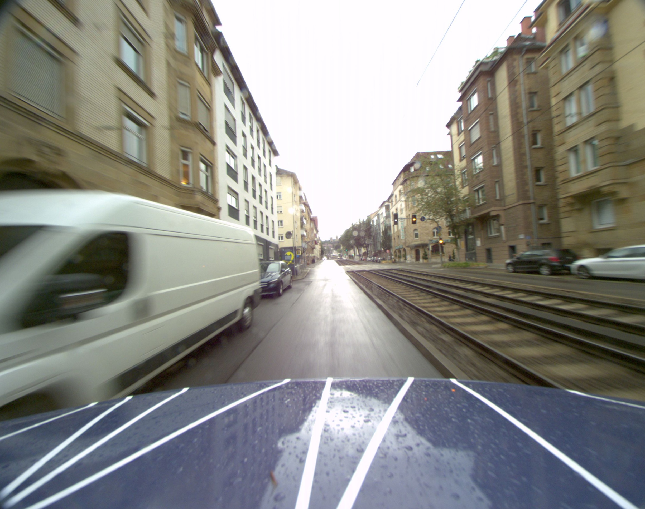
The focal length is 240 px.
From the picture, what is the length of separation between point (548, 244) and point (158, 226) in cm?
2616

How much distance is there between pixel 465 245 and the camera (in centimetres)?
2845

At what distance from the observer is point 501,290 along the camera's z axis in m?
10.5

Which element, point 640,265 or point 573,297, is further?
point 640,265

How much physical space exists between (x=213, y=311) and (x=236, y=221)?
14.9 metres

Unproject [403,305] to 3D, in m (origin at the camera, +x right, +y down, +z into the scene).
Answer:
(3.32, 2.09, 9.60)

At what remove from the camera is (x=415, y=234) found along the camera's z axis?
47.0m

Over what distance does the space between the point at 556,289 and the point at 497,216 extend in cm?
1346

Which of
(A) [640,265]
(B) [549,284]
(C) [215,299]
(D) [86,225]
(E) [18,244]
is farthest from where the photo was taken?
(B) [549,284]

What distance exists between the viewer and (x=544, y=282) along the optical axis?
41.8ft

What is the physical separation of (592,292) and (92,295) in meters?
15.0

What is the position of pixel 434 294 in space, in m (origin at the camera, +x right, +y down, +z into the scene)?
(5.12, 1.82, 10.76)

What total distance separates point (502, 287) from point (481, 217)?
1452cm

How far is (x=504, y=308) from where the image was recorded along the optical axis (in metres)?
7.18

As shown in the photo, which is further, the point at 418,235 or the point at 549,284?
the point at 418,235

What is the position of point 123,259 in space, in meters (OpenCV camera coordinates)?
(-2.00, 0.05, 2.49)

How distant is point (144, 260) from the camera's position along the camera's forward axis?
110 inches

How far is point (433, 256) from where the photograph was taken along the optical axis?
150ft

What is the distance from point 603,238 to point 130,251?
71.1 ft

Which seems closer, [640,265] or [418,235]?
[640,265]

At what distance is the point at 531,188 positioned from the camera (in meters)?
19.5

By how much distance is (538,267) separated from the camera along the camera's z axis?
1302cm

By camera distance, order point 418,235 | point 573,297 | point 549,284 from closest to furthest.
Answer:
point 573,297, point 549,284, point 418,235
